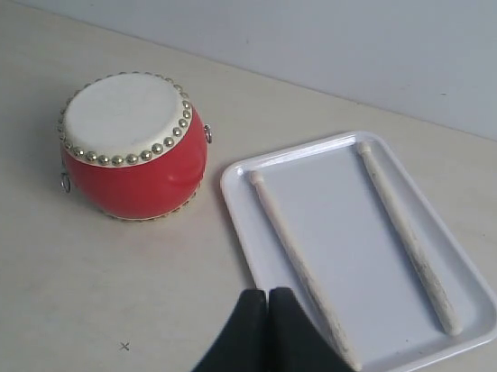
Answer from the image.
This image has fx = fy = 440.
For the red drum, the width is 0.130 m.
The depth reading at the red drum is 0.384 m.
